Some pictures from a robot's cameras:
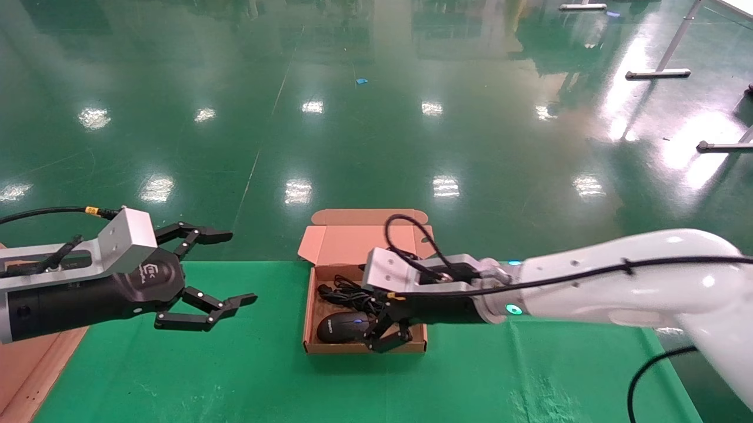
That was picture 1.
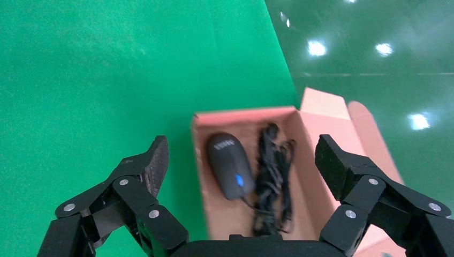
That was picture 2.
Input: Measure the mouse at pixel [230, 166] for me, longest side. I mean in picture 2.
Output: 3.9 in.
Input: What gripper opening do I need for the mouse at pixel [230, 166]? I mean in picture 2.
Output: 2.1 in.
